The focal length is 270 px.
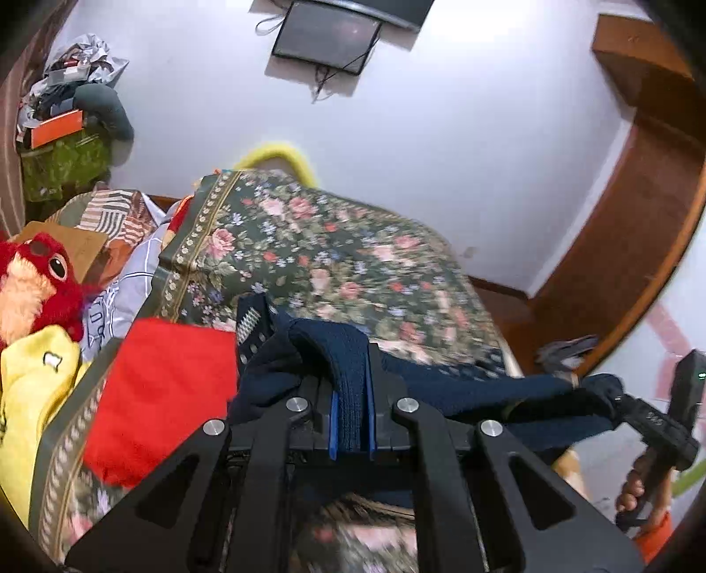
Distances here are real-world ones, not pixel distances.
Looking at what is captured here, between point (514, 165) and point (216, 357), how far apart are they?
170.3cm

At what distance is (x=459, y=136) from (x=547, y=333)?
5.240 ft

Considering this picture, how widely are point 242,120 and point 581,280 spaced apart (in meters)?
2.373

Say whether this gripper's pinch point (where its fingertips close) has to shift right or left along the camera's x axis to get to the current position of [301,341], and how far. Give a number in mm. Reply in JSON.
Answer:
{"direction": "left", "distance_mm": 22}

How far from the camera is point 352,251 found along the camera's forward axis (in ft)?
1.866

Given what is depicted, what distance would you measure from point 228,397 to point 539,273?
94.19 inches

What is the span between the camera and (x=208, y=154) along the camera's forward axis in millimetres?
1082

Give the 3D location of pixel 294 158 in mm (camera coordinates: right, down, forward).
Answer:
(-282, -594, 1160)

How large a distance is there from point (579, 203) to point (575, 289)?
0.672m

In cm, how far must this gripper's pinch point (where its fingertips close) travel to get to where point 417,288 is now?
41.4

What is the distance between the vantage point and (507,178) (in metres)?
1.351

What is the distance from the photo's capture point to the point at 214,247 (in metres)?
0.394

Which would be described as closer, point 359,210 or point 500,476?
point 500,476

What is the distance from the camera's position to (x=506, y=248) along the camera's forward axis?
1708 mm

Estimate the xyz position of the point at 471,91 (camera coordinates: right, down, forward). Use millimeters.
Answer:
(583, -962, 1008)

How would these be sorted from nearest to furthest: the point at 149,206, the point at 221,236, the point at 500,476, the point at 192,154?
the point at 500,476
the point at 221,236
the point at 149,206
the point at 192,154

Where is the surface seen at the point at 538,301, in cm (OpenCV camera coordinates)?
(153.7, 14.3, 188.3)

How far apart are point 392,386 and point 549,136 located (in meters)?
1.852

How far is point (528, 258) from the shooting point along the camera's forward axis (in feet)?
5.899

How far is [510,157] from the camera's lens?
126.0cm

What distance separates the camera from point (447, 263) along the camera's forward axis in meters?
0.661

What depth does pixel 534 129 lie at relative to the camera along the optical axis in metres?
1.133

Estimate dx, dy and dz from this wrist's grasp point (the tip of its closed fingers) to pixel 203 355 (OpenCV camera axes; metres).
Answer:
(-0.179, 0.050, 0.150)

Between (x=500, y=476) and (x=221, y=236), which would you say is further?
(x=221, y=236)

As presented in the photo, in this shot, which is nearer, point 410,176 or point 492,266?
point 410,176

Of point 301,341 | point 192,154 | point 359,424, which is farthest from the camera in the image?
point 192,154

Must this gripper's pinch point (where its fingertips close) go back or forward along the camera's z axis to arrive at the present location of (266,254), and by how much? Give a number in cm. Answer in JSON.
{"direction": "forward", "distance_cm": 31.1}
